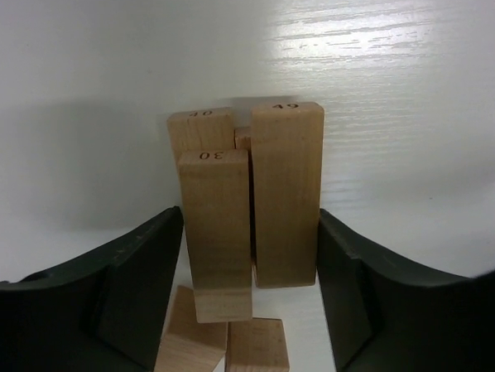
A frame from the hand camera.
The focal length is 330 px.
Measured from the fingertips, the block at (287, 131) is 5.3 cm away.
